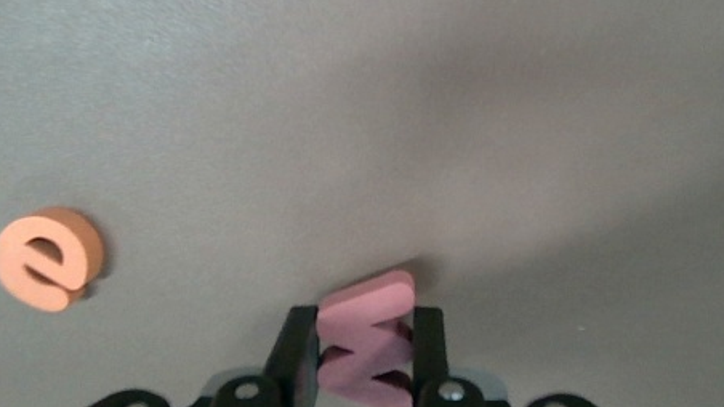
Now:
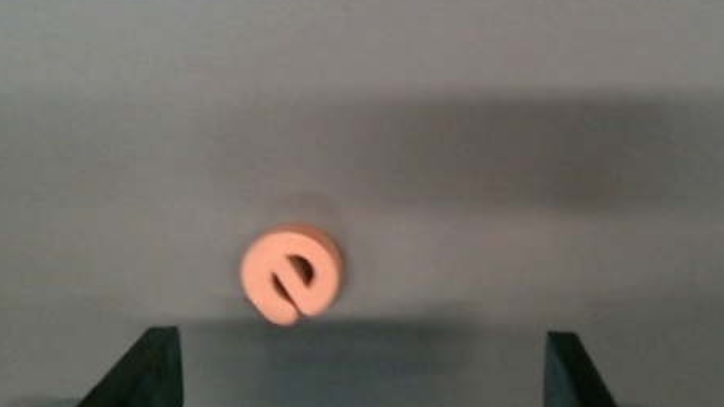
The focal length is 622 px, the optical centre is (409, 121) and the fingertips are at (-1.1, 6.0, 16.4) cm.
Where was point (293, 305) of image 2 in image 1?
[57, 285]
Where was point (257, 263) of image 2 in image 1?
[4, 260]
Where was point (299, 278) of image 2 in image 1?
[50, 258]
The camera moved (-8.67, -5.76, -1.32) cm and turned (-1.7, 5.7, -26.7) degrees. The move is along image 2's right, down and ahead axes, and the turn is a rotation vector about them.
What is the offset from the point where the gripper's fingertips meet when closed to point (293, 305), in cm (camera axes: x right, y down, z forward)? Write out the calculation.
Match in image 1: (57, 285)
Lens distortion: small
Corrected for the turn = (57, 285) rotated by (1.7, -5.7, 26.7) degrees = (-62, 75)
Disparity in x = -62 − 293 = -355 px
Pixels from centre = -62 − 409 = -471 px
Depth = (focal length × move right − pixels from centre × move ahead) ÷ disparity = (622 × (-8.67) − (-471) × (-1.32)) ÷ (-355) = (-5392.74 − 621.72) ÷ (-355) = -6014.46 ÷ (-355) = 16.9 cm
Right of the camera = (x − centre x) × depth ÷ focal length = (293 − 409) × 16.9 ÷ 622 = -3.2 cm
Down from the camera = (y − centre y) × depth ÷ focal length = (305 − 121) × 16.9 ÷ 622 = 5.0 cm
Offset = (right, down, depth) − fingertips = (-3.2, 5.0, 16.9) − (-1.1, 6.0, 16.4) = (-2.1, -1.0, 0.5) cm
Is that point where the fingertips would close? maybe
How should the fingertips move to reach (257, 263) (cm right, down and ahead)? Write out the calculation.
Match in image 1: (4, 260)
Lens distortion: small
Corrected for the turn = (4, 260) rotated by (1.7, -5.7, 26.7) degrees = (-105, 25)
Disparity in x = -105 − 257 = -362 px
Pixels from centre = -105 − 409 = -514 px
Depth = (focal length × move right − pixels from centre × move ahead) ÷ disparity = (622 × (-8.67) − (-514) × (-1.32)) ÷ (-362) = (-5392.74 − 678.48) ÷ (-362) = -6071.22 ÷ (-362) = 16.8 cm
Right of the camera = (x − centre x) × depth ÷ focal length = (257 − 409) × 16.8 ÷ 622 = -4.1 cm
Down from the camera = (y − centre y) × depth ÷ focal length = (263 − 121) × 16.8 ÷ 622 = 3.8 cm
Offset = (right, down, depth) − fingertips = (-4.1, 3.8, 16.8) − (-1.1, 6.0, 16.4) = (-3.0, -2.2, 0.4) cm
Is that point where the fingertips would close? no
